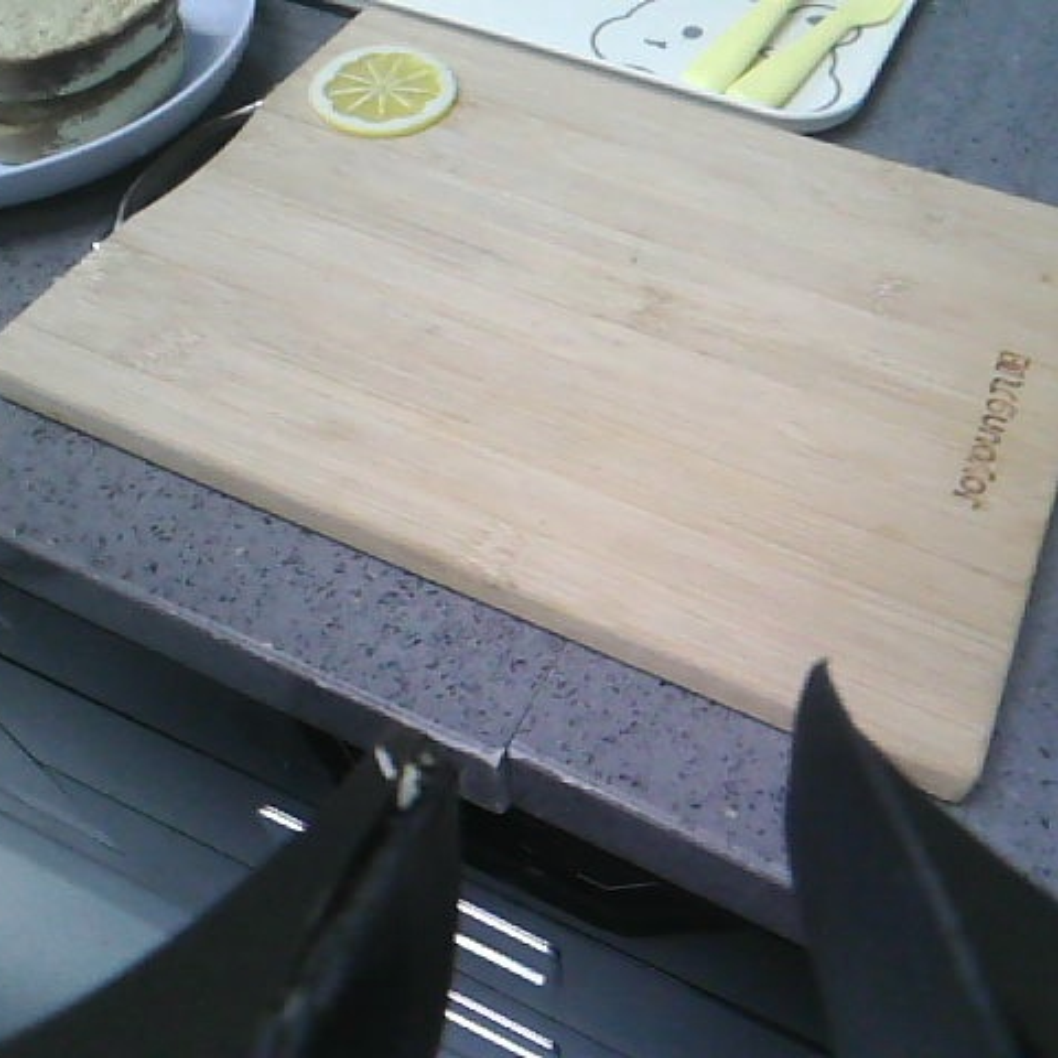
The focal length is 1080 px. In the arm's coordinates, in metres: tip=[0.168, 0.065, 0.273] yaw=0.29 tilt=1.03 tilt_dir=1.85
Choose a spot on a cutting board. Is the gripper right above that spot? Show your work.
Cutting board: at (706, 386)
Where the gripper would land: below the picture
Error right in the picture ~ 0.034 m
Error up in the picture ~ 0.199 m
Picture right, in the arm's axes = (cos(yaw), sin(yaw)) = (cos(0.29), sin(0.29)) = (0.958, 0.286)
Picture up, in the arm's axes = (-sin(yaw), cos(yaw)) = (-0.286, 0.958)
Move = error right * picture right + error up * picture up = 0.034 * (0.958, 0.286) + 0.199 * (-0.286, 0.958) = (-0.024, 0.200) m
New position = tip + move = (0.168, 0.065) + (-0.024, 0.200) = (0.144, 0.265) m
Distance to move = sqrt((-0.024)**2 + 0.200**2) = 0.201 m
Lined up (within 0.02 m)? 0.201 >= 0.02, so no
